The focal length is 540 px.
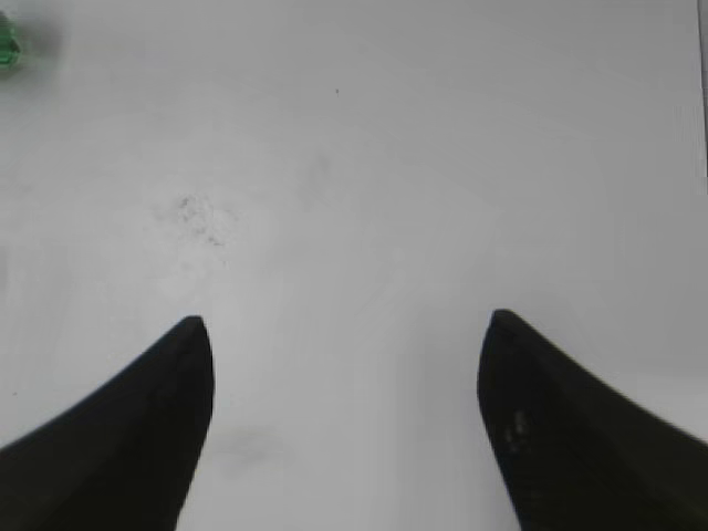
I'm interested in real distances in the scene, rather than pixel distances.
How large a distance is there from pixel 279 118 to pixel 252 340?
0.597 feet

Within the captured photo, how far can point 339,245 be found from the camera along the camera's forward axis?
17.30 inches

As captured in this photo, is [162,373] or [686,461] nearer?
[686,461]

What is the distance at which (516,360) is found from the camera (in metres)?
0.104

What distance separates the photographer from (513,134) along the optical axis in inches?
18.12

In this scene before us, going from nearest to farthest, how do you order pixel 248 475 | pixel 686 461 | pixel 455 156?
pixel 686 461 < pixel 248 475 < pixel 455 156

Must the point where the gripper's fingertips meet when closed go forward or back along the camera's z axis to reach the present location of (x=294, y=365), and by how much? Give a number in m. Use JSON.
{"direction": "forward", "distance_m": 0.303}

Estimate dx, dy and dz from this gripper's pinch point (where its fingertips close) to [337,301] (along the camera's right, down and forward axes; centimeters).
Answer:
(-1.4, 1.9, 31.2)

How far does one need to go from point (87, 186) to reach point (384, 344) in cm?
26.7

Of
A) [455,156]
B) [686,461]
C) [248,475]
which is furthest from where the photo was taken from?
[455,156]

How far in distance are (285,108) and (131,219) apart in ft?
0.503

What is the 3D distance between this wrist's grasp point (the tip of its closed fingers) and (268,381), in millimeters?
318

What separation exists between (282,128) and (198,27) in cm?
11.2

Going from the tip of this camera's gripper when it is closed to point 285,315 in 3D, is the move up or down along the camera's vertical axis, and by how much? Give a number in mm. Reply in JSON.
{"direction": "down", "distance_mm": 30}

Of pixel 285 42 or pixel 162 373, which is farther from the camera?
pixel 285 42

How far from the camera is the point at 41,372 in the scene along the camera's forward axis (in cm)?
41.4

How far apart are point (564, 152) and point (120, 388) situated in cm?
44.3

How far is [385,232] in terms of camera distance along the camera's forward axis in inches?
17.44

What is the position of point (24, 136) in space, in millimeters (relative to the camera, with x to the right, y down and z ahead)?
(-265, -87, 438)

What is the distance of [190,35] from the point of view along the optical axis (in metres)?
0.457

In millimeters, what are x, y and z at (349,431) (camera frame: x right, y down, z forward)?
(-6, 144, 420)

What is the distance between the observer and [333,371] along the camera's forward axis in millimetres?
426

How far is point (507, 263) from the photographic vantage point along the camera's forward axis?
44.5 cm

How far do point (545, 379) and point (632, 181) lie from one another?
425mm

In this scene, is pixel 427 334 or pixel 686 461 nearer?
pixel 686 461

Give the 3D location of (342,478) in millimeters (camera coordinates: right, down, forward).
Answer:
(-11, 177, 415)

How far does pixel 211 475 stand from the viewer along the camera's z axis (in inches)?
16.17
